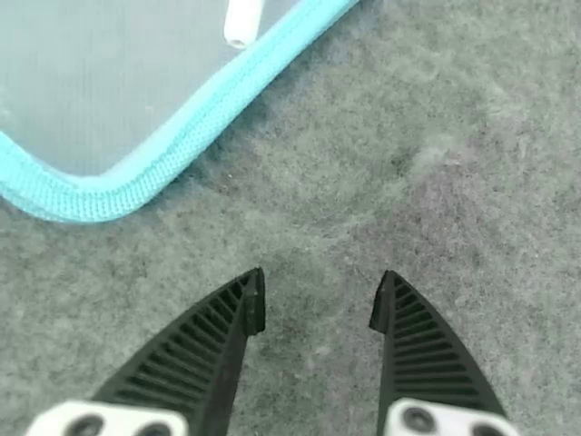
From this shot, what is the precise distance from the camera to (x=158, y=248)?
134 mm

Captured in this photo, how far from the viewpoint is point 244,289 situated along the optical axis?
11.9cm

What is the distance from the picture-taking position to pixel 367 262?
0.148 m

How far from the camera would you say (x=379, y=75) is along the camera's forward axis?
0.527 ft

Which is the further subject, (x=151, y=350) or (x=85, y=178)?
(x=85, y=178)

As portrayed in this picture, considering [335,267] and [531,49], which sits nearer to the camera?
[335,267]

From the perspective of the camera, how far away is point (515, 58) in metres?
0.176

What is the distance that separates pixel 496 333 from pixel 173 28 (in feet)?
0.533

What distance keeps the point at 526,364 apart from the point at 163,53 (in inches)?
6.90

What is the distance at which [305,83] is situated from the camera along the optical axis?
154mm

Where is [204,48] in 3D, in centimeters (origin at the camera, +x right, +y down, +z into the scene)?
(-3.4, -6.1, 14.7)

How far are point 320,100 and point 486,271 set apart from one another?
0.091 m

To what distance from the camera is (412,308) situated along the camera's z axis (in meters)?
0.112

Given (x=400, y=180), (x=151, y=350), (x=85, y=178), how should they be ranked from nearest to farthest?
(x=151, y=350), (x=85, y=178), (x=400, y=180)

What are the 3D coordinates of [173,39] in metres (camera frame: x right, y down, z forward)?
(-0.044, -0.063, 0.146)

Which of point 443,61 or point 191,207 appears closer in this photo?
point 191,207

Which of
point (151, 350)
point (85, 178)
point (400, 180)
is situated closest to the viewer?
point (151, 350)

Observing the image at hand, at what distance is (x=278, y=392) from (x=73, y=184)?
0.306 feet

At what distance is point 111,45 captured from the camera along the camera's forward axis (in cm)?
14.1

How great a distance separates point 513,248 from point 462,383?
0.094m

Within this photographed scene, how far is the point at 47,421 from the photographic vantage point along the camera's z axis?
6.9 centimetres

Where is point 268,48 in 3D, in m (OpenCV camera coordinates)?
(-0.011, -0.059, 0.144)

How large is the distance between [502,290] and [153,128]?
141 mm
